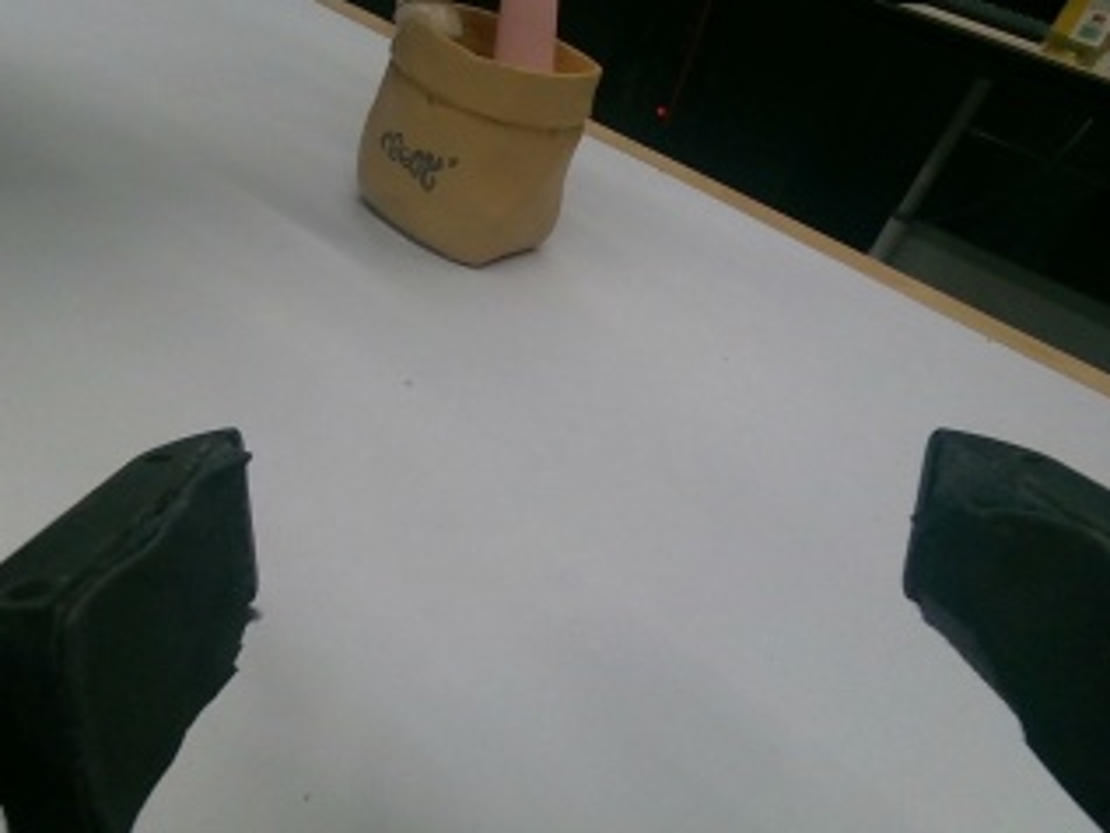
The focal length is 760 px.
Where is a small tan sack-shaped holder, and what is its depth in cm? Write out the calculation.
Location: (474, 127)
Edges: (376, 104), (565, 167)
Size in pixels = sqrt((565 - 376)^2 + (167 - 104)^2) = 199 px
True size ≈ 7.6 cm
Depth = focal length * true size / size in pixels = 760 * 7.6 / 199 = 29.0 cm
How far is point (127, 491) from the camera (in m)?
0.077
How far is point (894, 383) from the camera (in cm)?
31.4
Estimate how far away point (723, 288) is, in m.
0.346
